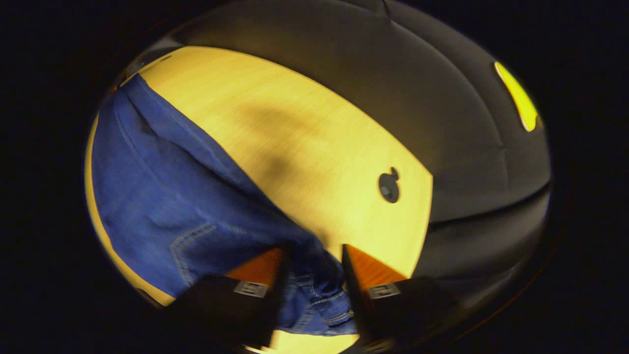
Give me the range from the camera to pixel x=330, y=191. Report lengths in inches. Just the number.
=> 8.0
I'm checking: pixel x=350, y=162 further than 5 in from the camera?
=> Yes.
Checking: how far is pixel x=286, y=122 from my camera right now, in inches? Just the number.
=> 8.1
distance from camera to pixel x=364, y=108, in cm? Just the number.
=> 29.5
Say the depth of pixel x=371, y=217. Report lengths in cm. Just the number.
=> 21.8
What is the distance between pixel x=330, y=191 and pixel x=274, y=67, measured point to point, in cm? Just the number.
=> 30.7
